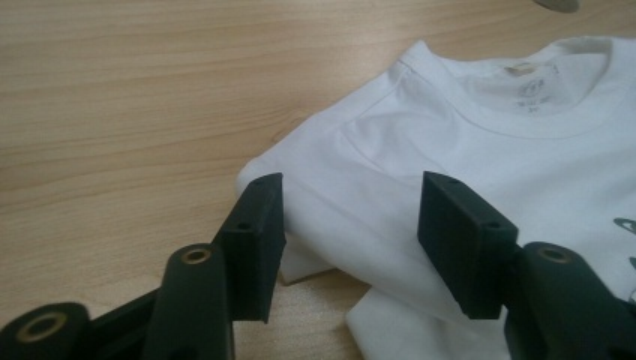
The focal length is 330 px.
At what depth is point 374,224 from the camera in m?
0.100

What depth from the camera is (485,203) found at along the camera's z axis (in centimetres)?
7.9

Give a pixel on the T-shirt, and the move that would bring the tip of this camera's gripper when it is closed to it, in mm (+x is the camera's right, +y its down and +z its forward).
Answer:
(450,119), offset (59, -39, 56)

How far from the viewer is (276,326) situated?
0.114 m

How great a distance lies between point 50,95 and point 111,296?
105 millimetres

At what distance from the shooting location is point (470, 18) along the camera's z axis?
0.237 m

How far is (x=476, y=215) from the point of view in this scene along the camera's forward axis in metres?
0.074

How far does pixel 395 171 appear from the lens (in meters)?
0.135

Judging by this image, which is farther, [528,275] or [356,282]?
[356,282]

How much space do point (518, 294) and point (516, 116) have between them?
0.147 metres

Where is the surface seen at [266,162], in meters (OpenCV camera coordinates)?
(-0.019, -0.006, 0.118)

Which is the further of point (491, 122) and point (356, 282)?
point (491, 122)

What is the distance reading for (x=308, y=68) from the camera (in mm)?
186

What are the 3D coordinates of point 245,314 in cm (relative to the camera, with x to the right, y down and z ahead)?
(-1.7, 3.0, 7.4)

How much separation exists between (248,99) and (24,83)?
0.343 feet

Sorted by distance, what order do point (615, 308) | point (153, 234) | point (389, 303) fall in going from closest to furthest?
point (615, 308)
point (389, 303)
point (153, 234)

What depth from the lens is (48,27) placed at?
175 millimetres

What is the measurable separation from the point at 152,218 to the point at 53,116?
0.238 feet
